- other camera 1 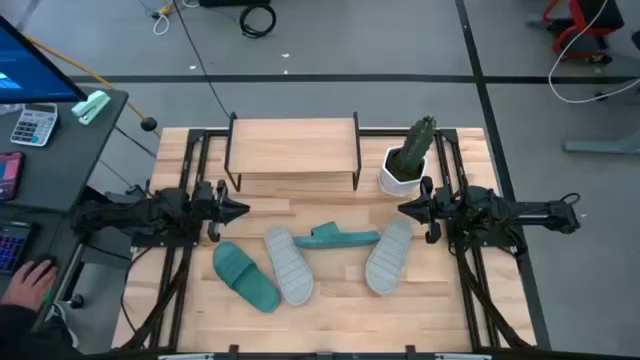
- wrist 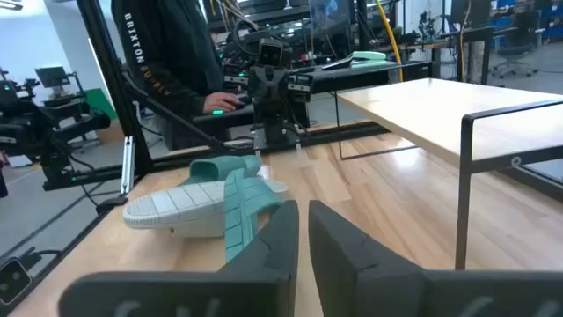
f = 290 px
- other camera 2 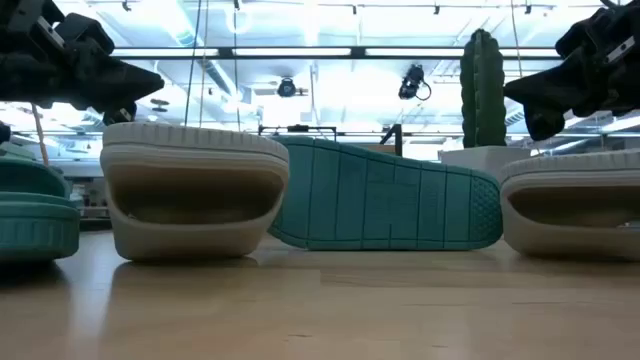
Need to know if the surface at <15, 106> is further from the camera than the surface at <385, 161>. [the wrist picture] Yes.
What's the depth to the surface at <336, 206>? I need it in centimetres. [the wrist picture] 45.7 cm from the camera.
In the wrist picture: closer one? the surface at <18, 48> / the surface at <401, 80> Looks like the surface at <401, 80>.
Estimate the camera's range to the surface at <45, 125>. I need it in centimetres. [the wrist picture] The depth is 72.2 cm.
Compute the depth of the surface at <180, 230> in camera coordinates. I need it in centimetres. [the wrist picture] Looks like 39.4 cm.
